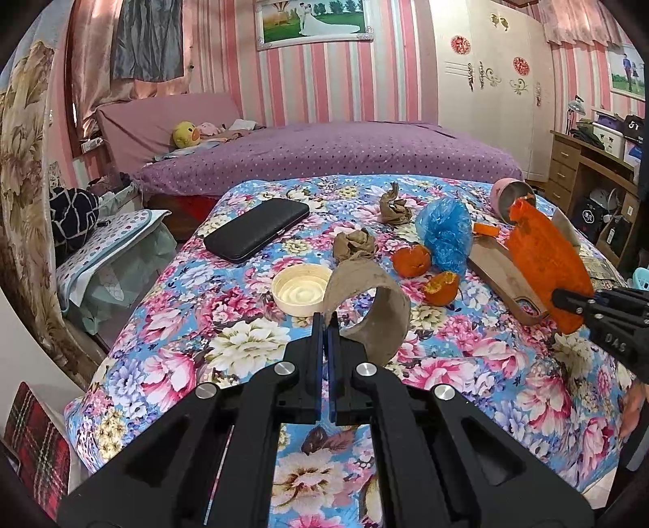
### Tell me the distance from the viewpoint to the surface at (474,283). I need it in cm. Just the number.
23.0

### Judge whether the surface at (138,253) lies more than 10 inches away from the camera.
Yes

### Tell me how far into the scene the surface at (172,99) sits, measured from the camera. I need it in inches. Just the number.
58.5

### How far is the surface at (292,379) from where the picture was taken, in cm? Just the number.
7.3

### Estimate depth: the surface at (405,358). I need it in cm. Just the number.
16.3

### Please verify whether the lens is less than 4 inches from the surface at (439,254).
No

